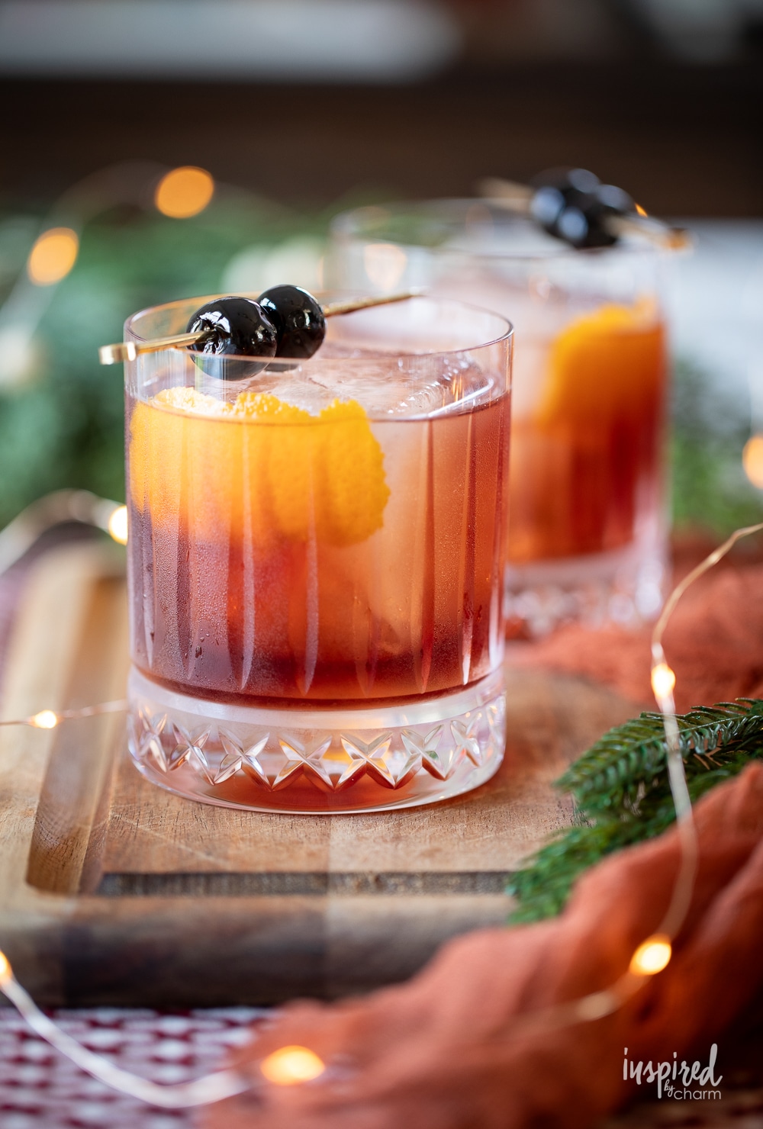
Determine the physical width of the rocks glass at x=320, y=560. Give it in millimetres.
Around 77mm, I'd say.

So how far away from us is the rocks glass at x=320, y=560 in this picture, in millimetres?
410mm from the camera.

